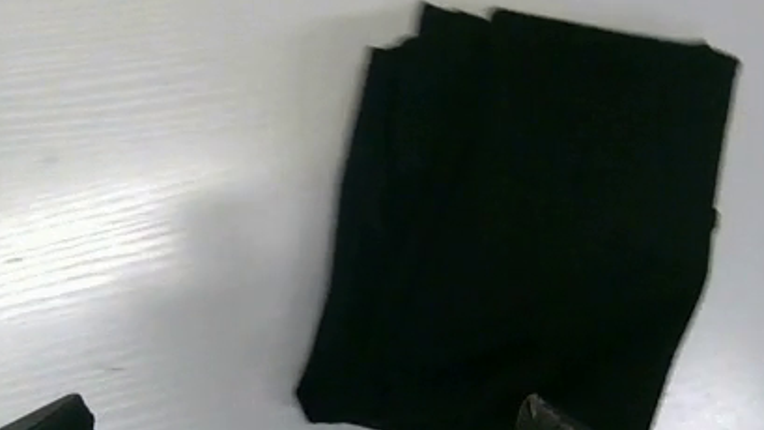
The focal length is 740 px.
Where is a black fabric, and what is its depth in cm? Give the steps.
Position in the image: (525, 210)
Endpoints: (340, 203), (706, 268)
Apparent size = √((706 - 340)² + (268 - 203)²) = 372 px
Real size ≈ 17.2 cm
Distance = focal length · real size / apparent size = 740 · 17.2 / 372 = 34.2 cm
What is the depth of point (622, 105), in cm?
32.0
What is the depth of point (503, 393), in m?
0.321
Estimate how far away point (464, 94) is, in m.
0.307
